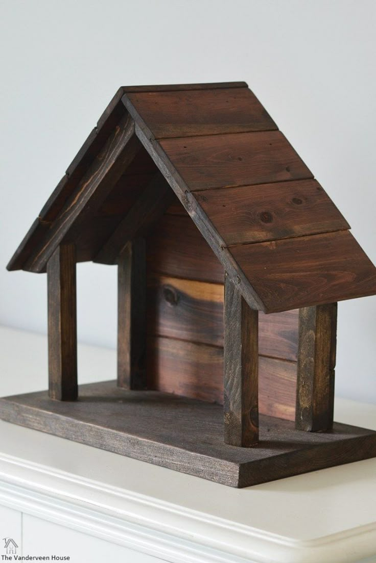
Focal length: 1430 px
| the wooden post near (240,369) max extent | 5 inches |
